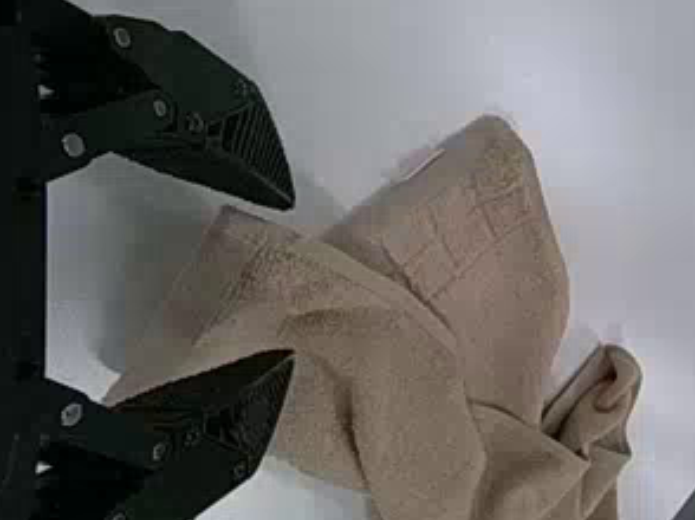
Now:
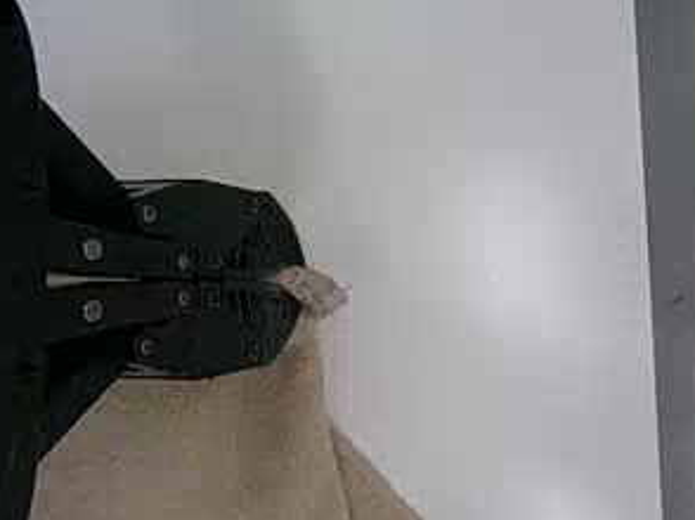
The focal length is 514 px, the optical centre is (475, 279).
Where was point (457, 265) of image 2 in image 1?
out of view
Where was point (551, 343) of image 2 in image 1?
[637, 105]
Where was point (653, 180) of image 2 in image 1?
out of view
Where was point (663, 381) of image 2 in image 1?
out of view
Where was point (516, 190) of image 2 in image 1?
out of view
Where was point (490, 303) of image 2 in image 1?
[553, 41]
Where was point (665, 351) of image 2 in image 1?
out of view
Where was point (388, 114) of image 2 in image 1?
out of view
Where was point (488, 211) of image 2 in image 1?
out of view
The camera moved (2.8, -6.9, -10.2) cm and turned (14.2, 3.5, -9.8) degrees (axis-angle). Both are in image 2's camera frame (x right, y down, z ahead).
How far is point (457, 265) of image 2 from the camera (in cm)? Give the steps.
Same point in image 1: out of view, so can't triangulate
Depth by eye: about 37.3 cm
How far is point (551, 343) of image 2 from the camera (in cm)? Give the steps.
Same point in image 1: (637, 105)
Lens distortion: small
Without the rotation = (637, 105) rotated by (-14.2, -3.5, 9.8) degrees = (612, 265)
Disparity in y = 265 - 343 = -78 px
Pixels from centre = 265 - 279 = -14 px
Depth = (focal length * move down - pixels from centre * move ahead) / disparity = (514 * (-6.9) - (-14) * (-10.2)) / (-78) = (-3546.6 - 142.8) / (-78) = -3689.4 / (-78) = 47.3 cm
